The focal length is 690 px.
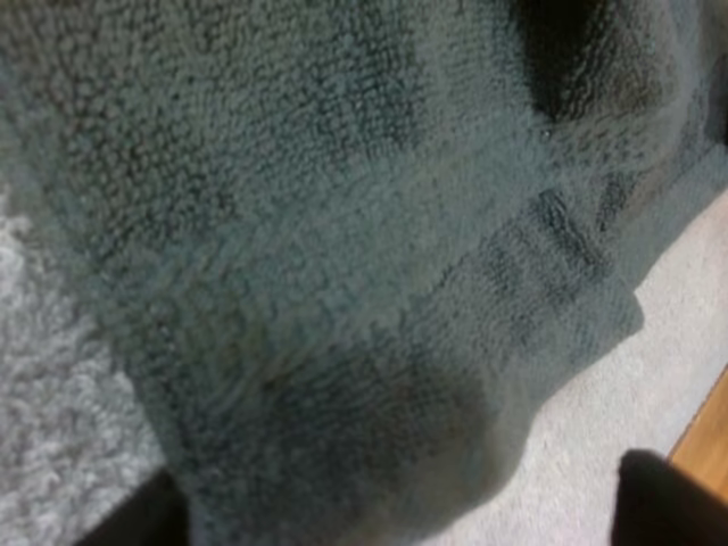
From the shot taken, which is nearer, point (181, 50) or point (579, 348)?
point (181, 50)

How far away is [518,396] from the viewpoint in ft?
0.549

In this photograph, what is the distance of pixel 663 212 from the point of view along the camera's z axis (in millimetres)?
245

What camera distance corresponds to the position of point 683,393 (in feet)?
1.034

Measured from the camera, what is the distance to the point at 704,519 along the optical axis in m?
0.076

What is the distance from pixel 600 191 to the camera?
0.655 ft

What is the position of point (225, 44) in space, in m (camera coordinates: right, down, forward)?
(-0.022, -0.035, 0.101)

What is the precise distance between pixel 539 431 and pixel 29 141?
16.5cm

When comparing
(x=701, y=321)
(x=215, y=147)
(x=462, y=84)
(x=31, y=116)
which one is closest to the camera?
(x=31, y=116)

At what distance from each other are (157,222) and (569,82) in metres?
0.110

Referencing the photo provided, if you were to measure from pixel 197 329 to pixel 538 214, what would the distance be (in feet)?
0.340

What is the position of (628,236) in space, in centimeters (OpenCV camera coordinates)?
(8.2, -1.6, 22.8)

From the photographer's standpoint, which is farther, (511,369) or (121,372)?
(511,369)

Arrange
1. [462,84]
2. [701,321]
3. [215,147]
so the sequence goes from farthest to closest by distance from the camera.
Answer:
[701,321], [462,84], [215,147]

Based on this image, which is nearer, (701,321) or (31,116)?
(31,116)

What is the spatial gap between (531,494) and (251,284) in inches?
5.46

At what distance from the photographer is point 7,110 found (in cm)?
8.3

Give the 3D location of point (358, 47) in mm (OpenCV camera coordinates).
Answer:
(-3, -41, 118)

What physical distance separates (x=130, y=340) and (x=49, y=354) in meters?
0.012

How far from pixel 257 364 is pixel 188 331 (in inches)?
0.54

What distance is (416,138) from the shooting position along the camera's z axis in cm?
13.8

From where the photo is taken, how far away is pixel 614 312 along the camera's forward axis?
201 mm

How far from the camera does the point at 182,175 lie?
10.1cm
